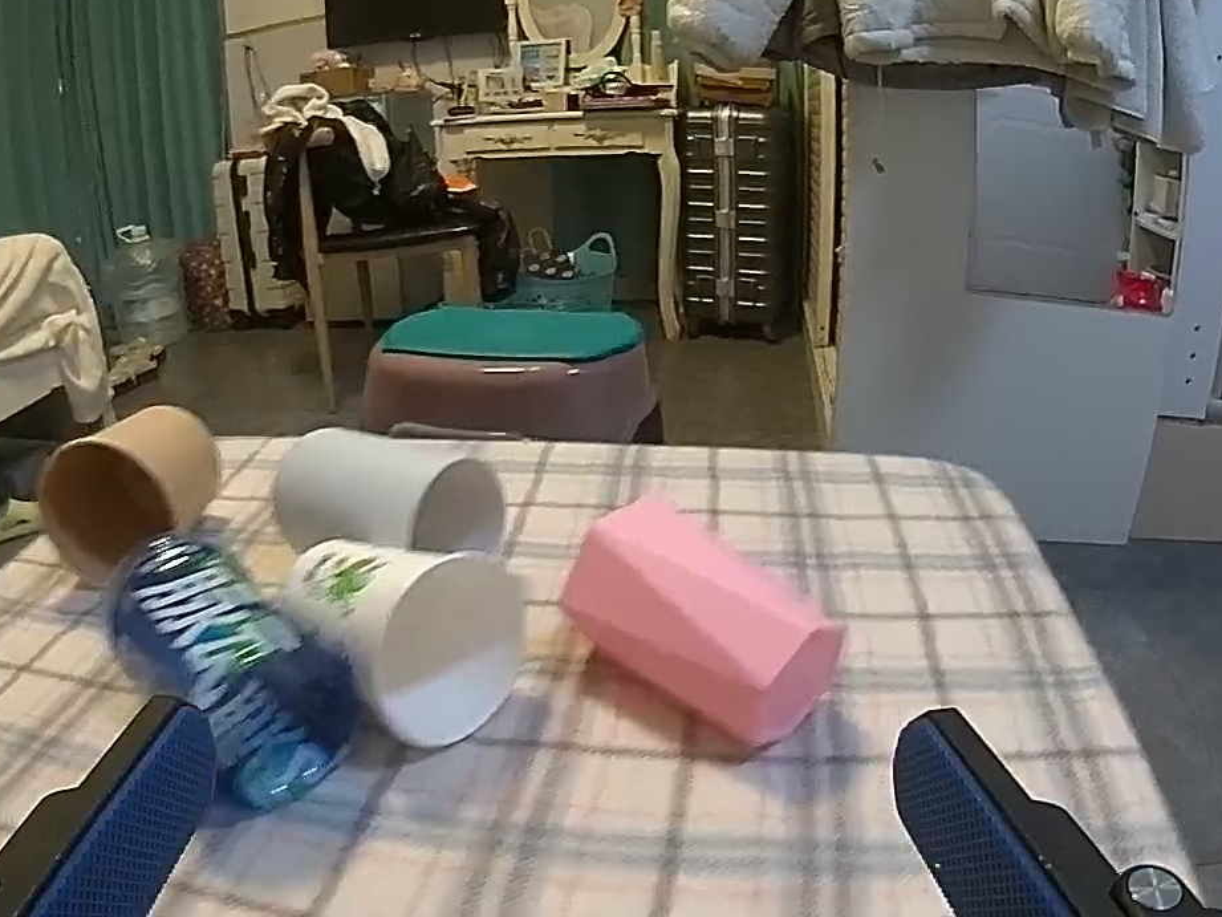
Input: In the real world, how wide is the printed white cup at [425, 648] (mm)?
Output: Approximately 66 millimetres.
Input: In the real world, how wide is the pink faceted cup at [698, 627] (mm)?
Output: Approximately 60 millimetres.
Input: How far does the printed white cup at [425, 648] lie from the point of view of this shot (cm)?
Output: Approximately 27.8 centimetres.
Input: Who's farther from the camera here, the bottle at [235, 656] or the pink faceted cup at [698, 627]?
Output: The pink faceted cup.
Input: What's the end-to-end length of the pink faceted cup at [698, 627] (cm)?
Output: Approximately 10.7 centimetres.
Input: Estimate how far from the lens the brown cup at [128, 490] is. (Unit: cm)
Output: Approximately 44.9 centimetres.
